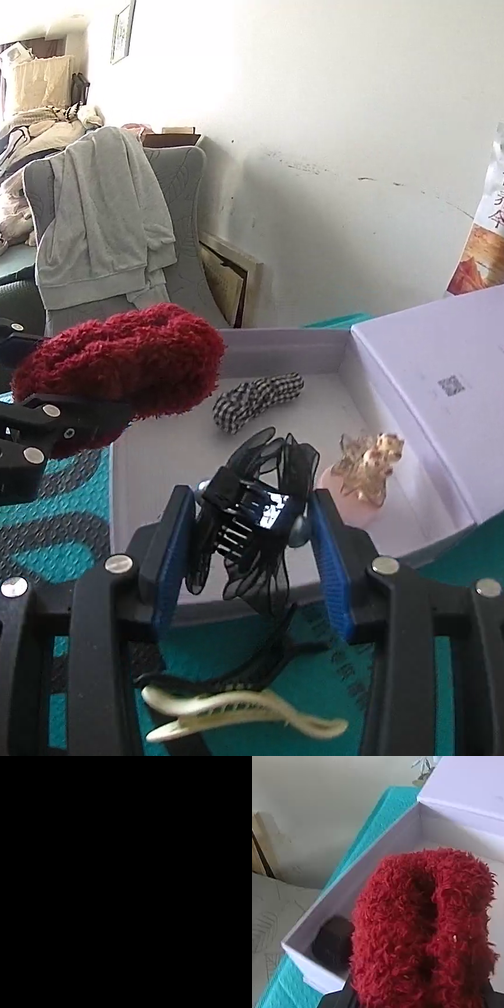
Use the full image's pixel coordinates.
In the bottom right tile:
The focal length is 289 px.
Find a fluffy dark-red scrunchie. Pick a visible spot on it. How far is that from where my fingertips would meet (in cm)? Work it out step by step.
Where the fingertips would meet: pixel (417, 966), depth ≈ 13.1 cm
Fluffy dark-red scrunchie: pixel (422, 963), depth ≈ 9.5 cm
Forward = object depth - fingertip depth = 9.5 - 13.1 = -3.6 cm
Right of the fingertips ≈ 0.2 cm
Down from the fingertips ≈ -1.0 cm
Distance = sqrt(forward^2 + right^2 + down^2) = sqrt((-3.6)^2 + 0.2^2 + (-1.0)^2) = 3.7 cm
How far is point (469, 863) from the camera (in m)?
0.125
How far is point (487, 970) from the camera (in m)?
0.099
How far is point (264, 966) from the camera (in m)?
0.583
